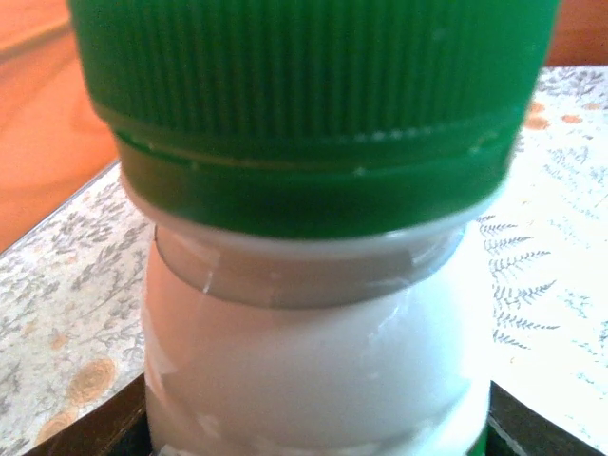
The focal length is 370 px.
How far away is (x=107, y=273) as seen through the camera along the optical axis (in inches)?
15.56

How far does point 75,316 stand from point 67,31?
0.433m

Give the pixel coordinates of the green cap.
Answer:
(313, 104)

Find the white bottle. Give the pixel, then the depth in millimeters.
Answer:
[313,379], 42 millimeters

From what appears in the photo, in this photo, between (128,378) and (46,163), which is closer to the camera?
(128,378)

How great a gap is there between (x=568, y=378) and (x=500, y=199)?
0.178 meters

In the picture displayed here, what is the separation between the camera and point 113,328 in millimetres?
339

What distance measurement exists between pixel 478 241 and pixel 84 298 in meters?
0.385

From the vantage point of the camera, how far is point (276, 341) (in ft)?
0.144

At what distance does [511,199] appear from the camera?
35.5 cm

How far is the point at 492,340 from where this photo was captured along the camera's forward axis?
10.25 inches

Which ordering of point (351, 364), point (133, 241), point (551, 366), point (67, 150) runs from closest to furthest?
1. point (351, 364)
2. point (551, 366)
3. point (133, 241)
4. point (67, 150)

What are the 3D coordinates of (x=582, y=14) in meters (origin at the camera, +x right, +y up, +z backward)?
(0.389, 0.297, -0.514)

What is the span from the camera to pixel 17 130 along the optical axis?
49.9 centimetres

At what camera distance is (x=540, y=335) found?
25.6cm

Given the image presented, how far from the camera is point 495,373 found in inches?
9.61

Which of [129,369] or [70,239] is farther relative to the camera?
[70,239]

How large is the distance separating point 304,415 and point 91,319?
0.378m

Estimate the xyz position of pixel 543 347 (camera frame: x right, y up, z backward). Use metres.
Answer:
(0.163, -0.082, -0.250)
